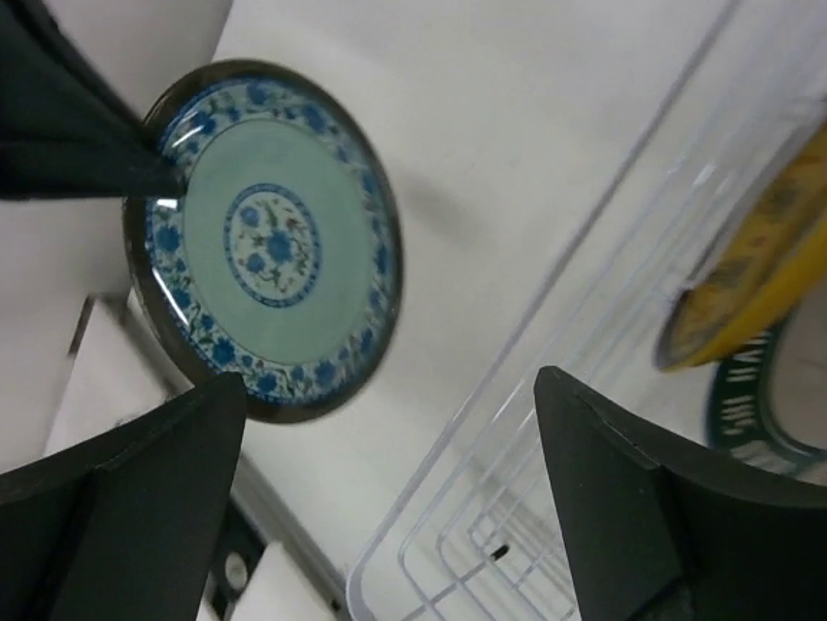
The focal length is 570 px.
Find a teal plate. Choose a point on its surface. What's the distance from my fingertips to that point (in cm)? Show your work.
Where the fingertips would meet: pixel (389, 380), depth: about 14.9 cm
Teal plate: pixel (268, 273), depth: about 25.4 cm
Ahead = object depth - fingertip depth = 25.4 - 14.9 = 10.5 cm
Right of the fingertips: about -5.8 cm
Down from the fingertips: about -3.4 cm
Distance = sqrt(ahead^2 + right^2 + down^2) = sqrt(10.5^2 + (-5.8)^2 + (-3.4)^2) = 12.5 cm
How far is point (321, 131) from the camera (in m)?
0.211
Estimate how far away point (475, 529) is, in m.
0.379
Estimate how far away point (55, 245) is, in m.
0.649
